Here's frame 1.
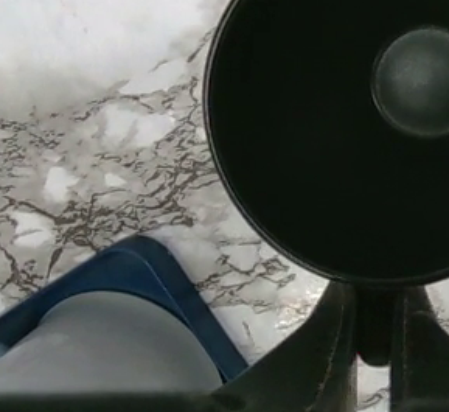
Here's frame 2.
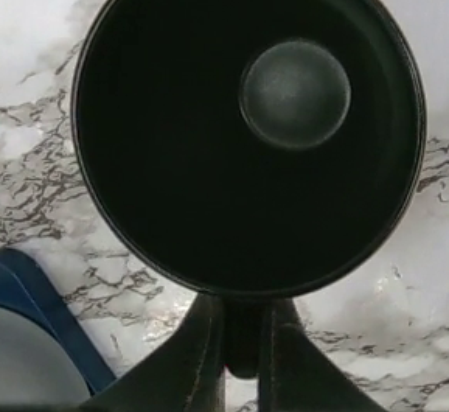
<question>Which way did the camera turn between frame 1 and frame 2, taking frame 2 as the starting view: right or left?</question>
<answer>Left.</answer>
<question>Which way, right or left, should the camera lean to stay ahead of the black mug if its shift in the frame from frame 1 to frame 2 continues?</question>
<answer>Left.</answer>
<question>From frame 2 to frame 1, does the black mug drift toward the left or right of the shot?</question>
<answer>Right.</answer>
